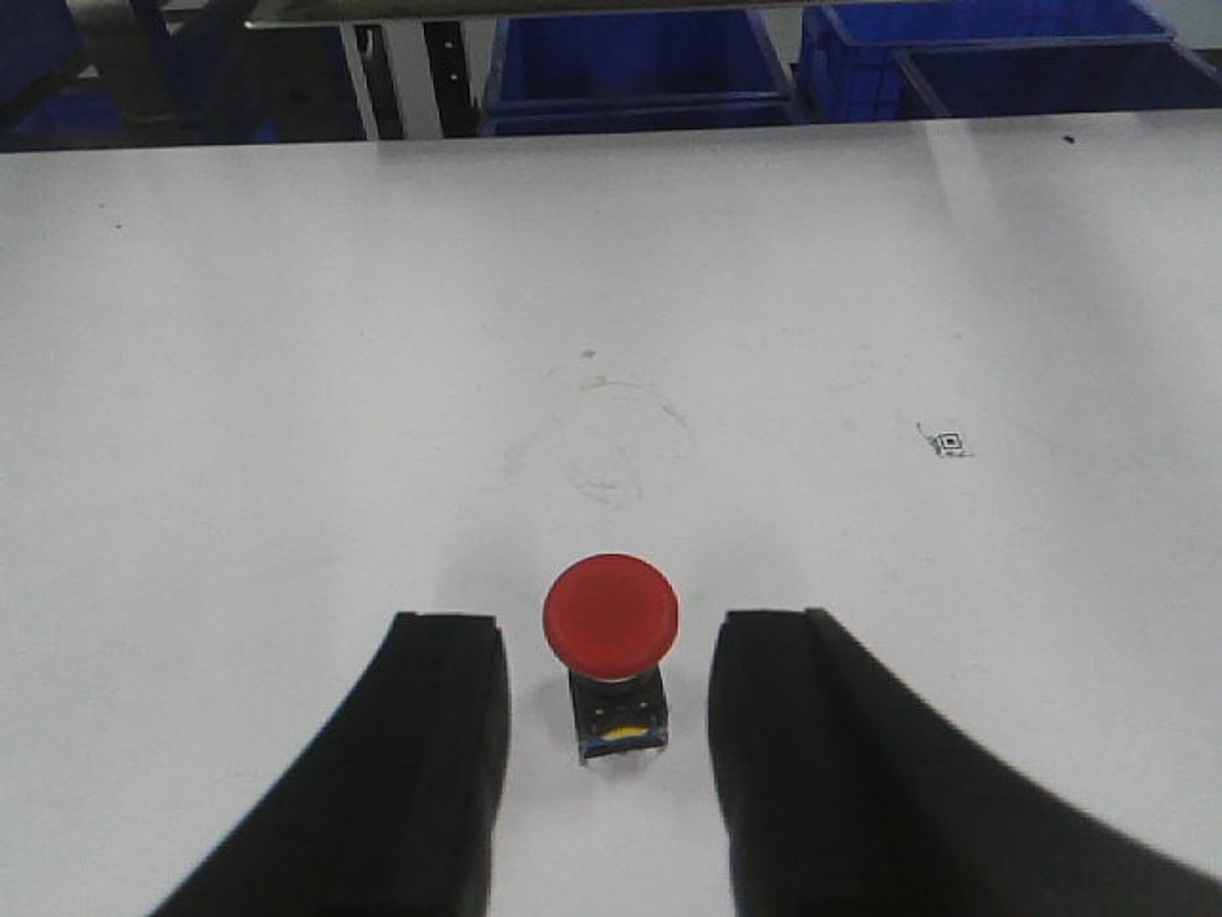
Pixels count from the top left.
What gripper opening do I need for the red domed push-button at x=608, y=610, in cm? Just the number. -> 3.7
